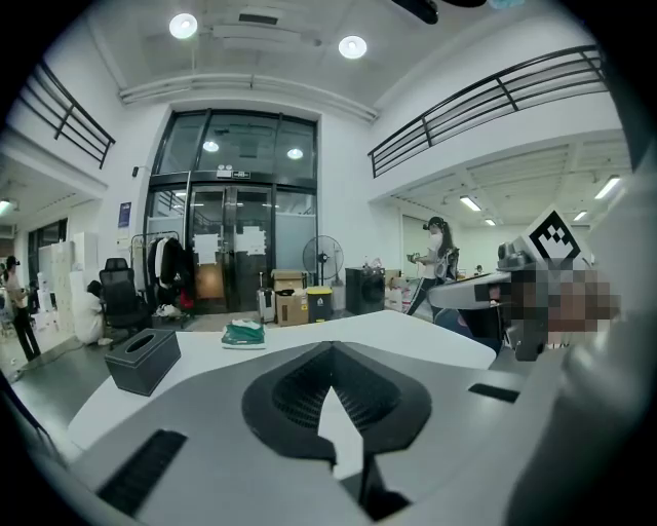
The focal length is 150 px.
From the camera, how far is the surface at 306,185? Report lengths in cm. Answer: About 309.9 centimetres.
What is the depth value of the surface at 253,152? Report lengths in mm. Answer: About 2690 millimetres.
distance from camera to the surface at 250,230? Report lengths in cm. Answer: About 274.4 centimetres.
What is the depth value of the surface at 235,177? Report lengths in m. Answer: About 2.469 metres.
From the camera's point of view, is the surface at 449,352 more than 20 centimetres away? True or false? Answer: True.
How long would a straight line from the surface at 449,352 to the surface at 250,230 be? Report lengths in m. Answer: About 3.147 metres.
